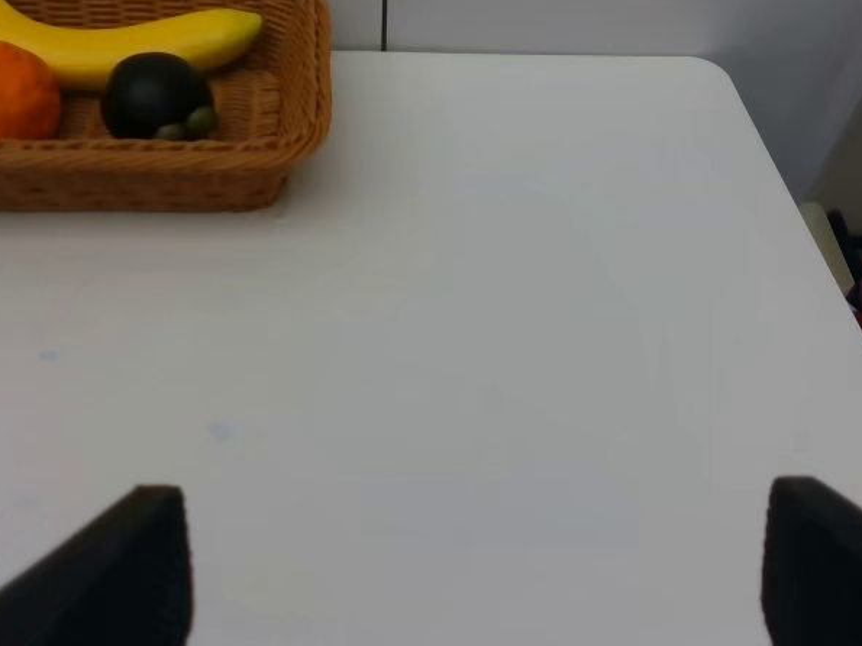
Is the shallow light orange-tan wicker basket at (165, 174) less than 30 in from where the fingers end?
Yes.
